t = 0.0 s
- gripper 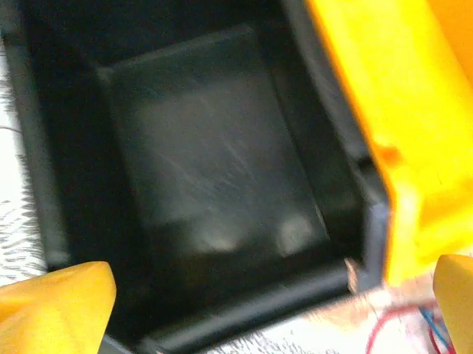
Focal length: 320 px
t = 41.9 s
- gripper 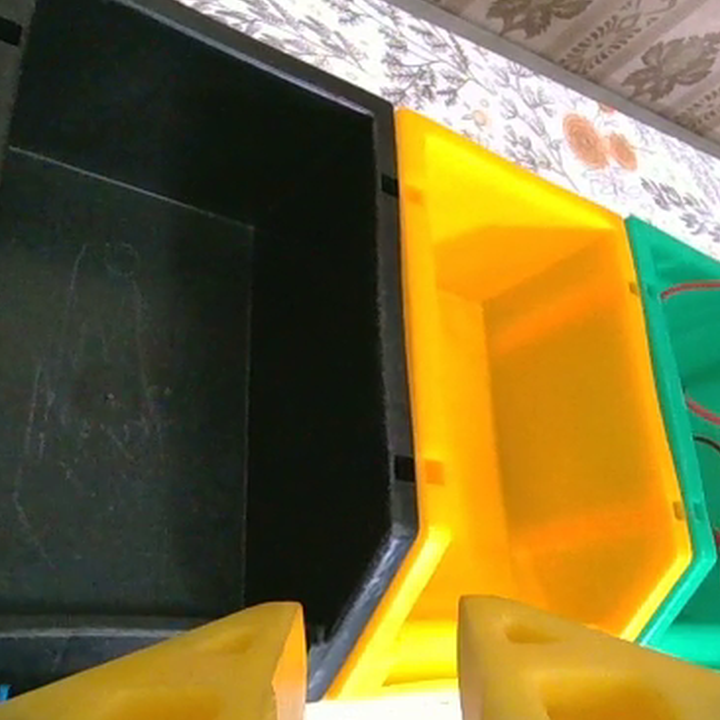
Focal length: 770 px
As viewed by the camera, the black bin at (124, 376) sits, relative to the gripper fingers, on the left.
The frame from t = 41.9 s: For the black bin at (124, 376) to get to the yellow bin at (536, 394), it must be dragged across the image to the right.
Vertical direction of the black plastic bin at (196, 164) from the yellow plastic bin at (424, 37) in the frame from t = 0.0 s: down
